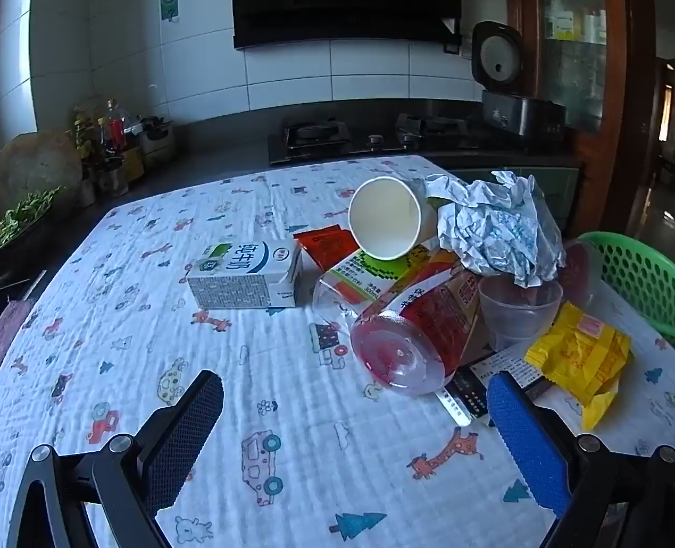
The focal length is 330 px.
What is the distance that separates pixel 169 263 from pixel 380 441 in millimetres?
354

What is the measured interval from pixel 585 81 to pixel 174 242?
1459 millimetres

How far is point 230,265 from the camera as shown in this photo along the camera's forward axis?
306mm

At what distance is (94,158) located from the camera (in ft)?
2.506

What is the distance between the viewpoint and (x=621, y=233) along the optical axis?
1013 mm

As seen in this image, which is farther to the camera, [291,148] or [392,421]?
[291,148]

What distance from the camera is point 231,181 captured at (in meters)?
0.681

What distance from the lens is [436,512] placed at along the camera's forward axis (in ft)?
0.481

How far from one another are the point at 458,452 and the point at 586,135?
1296mm

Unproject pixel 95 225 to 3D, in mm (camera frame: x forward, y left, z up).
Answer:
(610, 568, 116)

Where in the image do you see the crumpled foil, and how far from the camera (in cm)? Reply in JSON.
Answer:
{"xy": [499, 228], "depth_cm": 20.4}

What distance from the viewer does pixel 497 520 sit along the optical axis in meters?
0.134

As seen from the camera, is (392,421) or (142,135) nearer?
(392,421)

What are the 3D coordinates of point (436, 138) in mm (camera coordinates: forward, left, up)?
(1012, -332, 461)

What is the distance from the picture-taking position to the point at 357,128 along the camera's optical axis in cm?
120.9

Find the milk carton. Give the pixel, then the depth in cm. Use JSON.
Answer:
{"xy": [246, 272], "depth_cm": 29.3}

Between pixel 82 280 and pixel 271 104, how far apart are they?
39.50 inches

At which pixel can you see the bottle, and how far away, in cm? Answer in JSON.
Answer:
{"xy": [417, 342], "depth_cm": 18.3}

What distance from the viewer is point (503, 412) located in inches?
3.57

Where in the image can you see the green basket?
(656, 284)

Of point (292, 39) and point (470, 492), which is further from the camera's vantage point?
point (292, 39)
